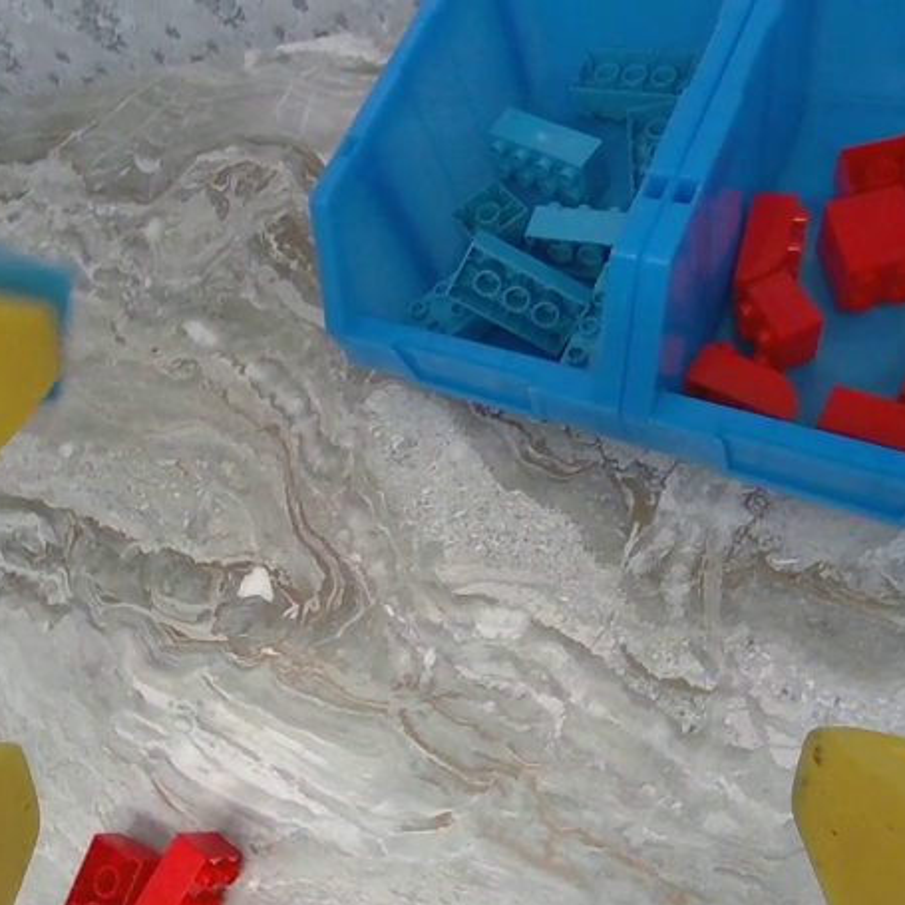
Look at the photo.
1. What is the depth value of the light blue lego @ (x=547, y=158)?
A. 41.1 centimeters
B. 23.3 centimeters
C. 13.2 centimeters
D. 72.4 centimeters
A
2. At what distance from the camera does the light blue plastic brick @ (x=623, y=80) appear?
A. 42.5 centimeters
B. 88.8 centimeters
A
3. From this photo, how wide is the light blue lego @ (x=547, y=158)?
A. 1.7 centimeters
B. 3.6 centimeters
B
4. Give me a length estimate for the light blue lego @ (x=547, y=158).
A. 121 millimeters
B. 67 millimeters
B
